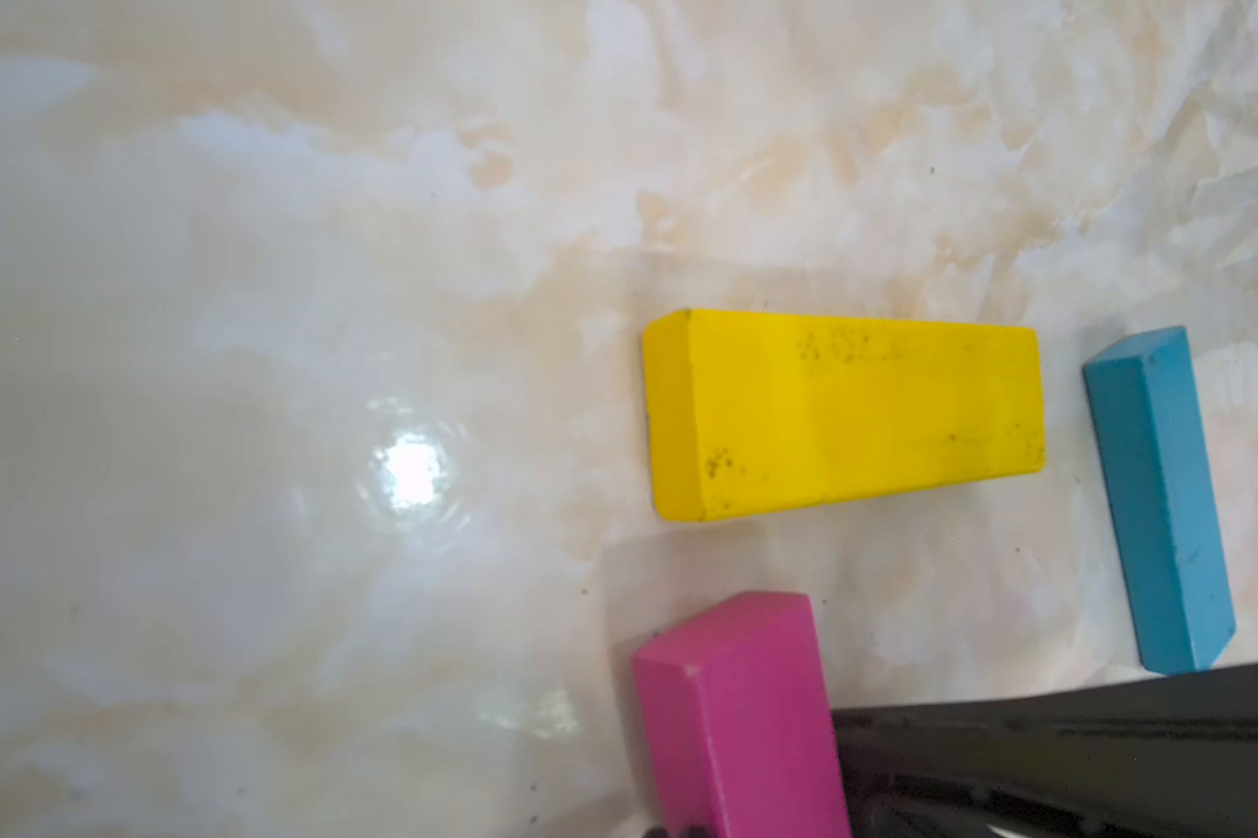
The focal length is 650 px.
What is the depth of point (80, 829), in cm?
6.9
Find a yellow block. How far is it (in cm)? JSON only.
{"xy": [799, 411], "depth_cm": 10.3}
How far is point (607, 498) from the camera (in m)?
0.10
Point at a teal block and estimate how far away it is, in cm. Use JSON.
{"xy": [1141, 379], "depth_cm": 16.6}
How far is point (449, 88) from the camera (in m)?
0.09
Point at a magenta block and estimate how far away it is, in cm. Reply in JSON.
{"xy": [729, 677], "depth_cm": 9.3}
